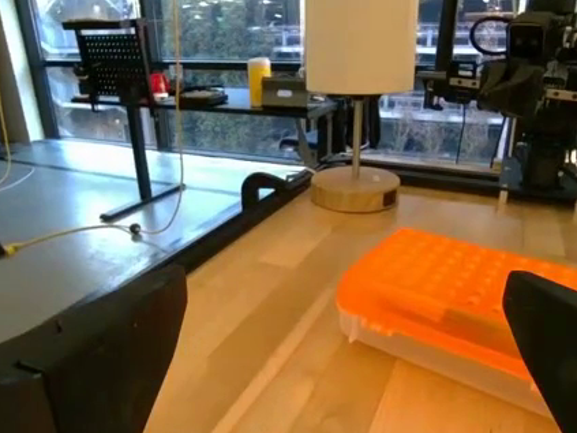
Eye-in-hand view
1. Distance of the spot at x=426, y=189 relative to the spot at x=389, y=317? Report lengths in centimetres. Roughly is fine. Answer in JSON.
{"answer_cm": 45}
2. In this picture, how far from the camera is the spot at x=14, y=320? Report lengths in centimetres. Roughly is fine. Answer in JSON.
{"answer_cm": 189}
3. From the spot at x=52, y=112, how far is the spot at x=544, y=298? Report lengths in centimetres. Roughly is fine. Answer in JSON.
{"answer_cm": 538}
